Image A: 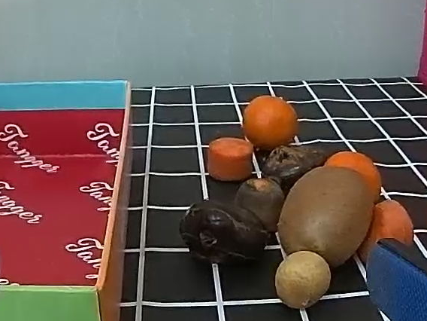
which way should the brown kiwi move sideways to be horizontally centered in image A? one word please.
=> left
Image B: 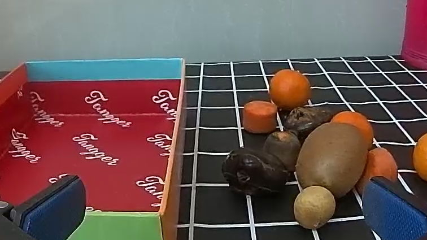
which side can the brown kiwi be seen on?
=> right
